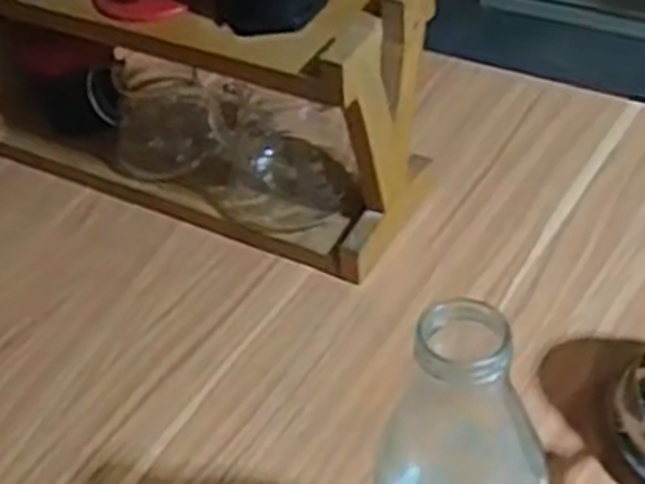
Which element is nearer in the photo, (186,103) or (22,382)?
(22,382)

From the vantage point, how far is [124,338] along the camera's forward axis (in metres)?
0.780

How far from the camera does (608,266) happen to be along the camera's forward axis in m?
0.795

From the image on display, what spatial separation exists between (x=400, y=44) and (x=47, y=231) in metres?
0.381

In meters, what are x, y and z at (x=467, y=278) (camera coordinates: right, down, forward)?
(0.115, 0.030, 0.792)

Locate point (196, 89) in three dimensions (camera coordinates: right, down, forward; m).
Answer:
(-0.114, -0.136, 0.863)

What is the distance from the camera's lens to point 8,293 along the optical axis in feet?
2.738

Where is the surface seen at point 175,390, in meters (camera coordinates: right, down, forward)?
(-0.115, 0.116, 0.736)

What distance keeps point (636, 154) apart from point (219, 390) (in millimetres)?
428

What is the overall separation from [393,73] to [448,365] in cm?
36.8

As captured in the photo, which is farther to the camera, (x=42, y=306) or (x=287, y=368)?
(x=42, y=306)

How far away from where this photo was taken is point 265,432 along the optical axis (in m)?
0.701

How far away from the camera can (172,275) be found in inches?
32.80

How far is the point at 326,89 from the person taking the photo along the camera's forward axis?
2.181ft

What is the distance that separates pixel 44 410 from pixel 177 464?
0.129 metres

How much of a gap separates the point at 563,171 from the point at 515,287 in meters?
0.148

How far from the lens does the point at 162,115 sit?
2.875ft

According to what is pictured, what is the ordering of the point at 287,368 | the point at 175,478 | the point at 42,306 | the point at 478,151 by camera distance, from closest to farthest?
1. the point at 175,478
2. the point at 287,368
3. the point at 42,306
4. the point at 478,151

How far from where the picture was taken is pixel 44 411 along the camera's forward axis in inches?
28.89

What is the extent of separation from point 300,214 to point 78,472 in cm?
29.4

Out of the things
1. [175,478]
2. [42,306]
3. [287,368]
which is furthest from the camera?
[42,306]

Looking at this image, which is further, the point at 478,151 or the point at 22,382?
the point at 478,151

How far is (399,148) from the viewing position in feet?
2.558
